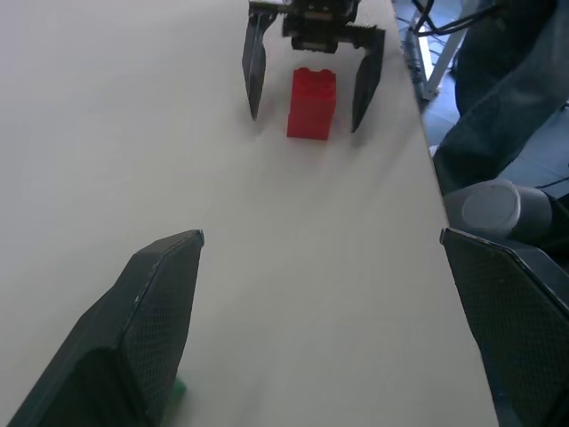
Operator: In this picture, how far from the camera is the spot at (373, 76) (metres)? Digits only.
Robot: 0.247
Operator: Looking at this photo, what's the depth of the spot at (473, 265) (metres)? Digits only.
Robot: 0.087
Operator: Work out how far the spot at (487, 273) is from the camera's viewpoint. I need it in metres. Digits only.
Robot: 0.081
